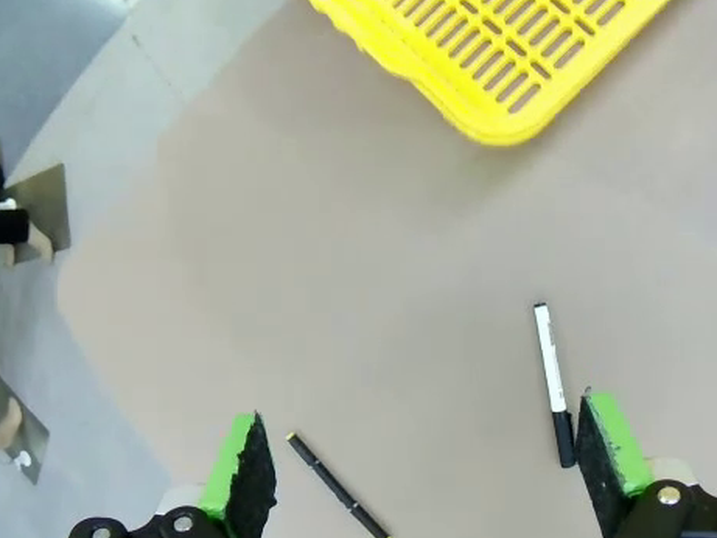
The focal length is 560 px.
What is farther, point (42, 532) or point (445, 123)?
point (42, 532)

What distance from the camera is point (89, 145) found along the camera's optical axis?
166.4 centimetres

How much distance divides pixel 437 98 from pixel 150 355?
41.6 cm

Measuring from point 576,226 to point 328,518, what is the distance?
0.34m

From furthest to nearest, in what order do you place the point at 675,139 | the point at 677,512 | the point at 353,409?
the point at 353,409 → the point at 675,139 → the point at 677,512

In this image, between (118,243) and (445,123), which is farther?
(118,243)

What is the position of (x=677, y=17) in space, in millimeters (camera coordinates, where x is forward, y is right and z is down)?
(384, 265, -210)

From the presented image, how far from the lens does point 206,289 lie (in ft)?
1.71

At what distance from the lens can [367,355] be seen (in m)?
0.48

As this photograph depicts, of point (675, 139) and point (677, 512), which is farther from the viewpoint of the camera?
point (675, 139)

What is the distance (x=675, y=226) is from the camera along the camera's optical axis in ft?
1.30

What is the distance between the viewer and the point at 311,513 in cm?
49.7

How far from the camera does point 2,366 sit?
5.978 ft

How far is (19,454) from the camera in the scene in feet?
5.97

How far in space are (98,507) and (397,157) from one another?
5.934 ft

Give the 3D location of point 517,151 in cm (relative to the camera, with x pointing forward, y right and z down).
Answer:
(43.2, 12.7, -9.4)

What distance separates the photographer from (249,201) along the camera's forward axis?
0.50m

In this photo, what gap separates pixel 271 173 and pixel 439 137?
153 millimetres

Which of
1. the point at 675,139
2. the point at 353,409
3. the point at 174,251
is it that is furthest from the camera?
the point at 174,251

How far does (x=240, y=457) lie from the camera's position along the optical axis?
0.13m

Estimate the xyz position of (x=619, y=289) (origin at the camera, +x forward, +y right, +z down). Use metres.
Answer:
(0.412, 0.206, 0.018)

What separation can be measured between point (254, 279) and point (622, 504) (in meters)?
0.43

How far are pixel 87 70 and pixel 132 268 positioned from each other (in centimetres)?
148.3
